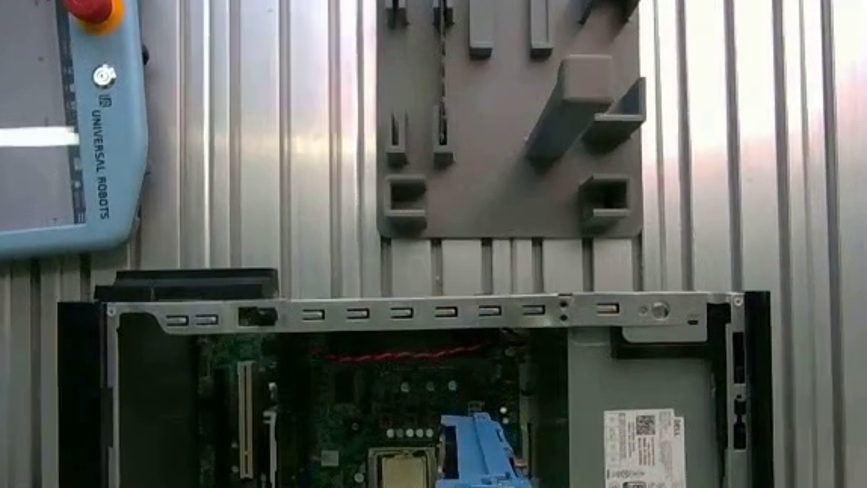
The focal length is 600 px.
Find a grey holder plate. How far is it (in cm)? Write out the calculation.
Location: (511, 136)
Opposite edges: (378, 95), (644, 95)
Apparent size = 644 − 378 = 266 px
Actual size ≈ 19.9 cm
Depth = focal length × actual size / apparent size = 600 × 19.9 / 266 = 44.9 cm
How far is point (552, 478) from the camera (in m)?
0.371
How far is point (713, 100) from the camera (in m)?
0.475
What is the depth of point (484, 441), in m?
0.201
